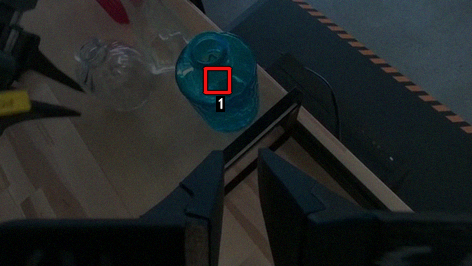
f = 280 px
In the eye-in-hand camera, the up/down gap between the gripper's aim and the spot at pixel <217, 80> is 9 millimetres up.
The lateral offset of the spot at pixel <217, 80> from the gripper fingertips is 8 millimetres left.
